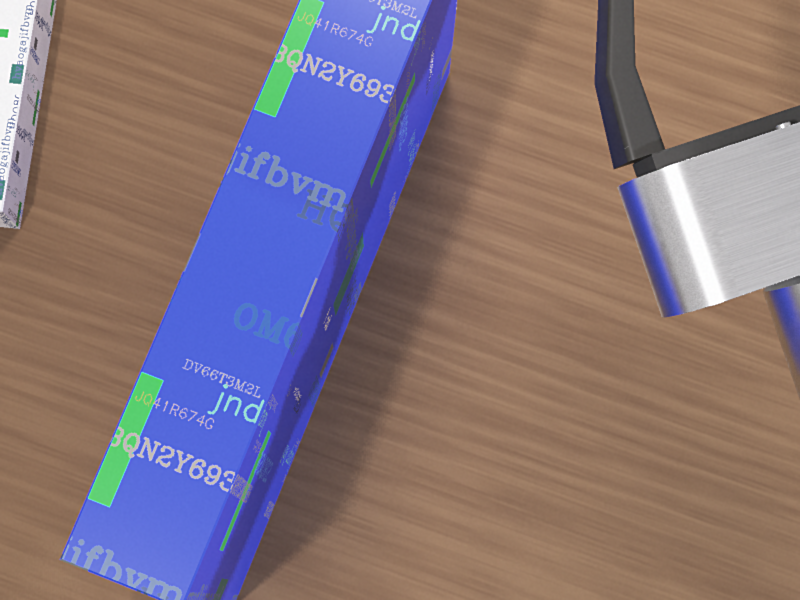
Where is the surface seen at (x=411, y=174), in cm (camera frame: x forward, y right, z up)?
(83.7, 0.6, 6.8)

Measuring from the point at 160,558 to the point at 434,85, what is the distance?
0.30 m

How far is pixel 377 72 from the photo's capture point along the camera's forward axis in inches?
25.20

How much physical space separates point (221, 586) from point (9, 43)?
31.0 cm

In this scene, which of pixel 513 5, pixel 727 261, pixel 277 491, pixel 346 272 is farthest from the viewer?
pixel 513 5

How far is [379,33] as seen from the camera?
2.111ft

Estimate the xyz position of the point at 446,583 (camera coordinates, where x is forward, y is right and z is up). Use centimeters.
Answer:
(79.5, 2.4, -14.6)

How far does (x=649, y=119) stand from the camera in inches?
20.08

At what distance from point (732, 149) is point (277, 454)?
0.30 meters

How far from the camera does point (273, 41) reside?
85.1 cm

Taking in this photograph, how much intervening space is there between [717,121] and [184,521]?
1.300ft

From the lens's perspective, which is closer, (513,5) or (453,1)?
(453,1)

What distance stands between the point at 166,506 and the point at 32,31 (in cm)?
31.9

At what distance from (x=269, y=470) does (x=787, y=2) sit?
393mm

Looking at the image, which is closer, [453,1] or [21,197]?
[453,1]

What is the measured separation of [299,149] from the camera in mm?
634

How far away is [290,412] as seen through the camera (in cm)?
71.1

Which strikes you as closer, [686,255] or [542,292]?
[686,255]

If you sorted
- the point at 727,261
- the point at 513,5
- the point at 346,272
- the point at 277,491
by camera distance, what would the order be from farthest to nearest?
the point at 513,5 → the point at 277,491 → the point at 346,272 → the point at 727,261

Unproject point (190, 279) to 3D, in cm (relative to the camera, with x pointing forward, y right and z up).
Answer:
(62.3, -8.4, 0.8)

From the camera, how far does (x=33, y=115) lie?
2.728ft

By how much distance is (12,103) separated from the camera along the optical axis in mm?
802

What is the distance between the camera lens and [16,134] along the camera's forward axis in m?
0.80
